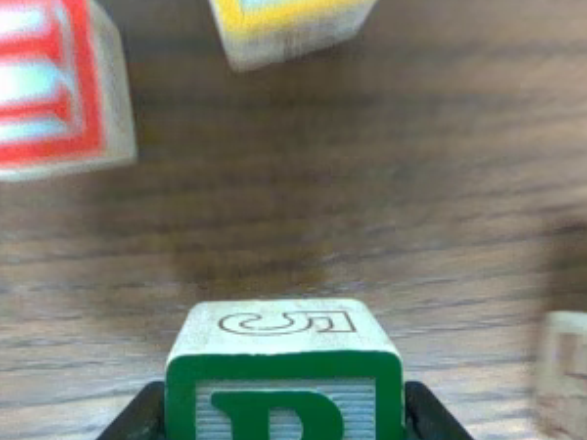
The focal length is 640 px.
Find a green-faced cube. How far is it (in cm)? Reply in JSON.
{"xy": [284, 392], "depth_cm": 7.9}
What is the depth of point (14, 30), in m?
0.107
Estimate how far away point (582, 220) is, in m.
0.141
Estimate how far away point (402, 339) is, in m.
0.140
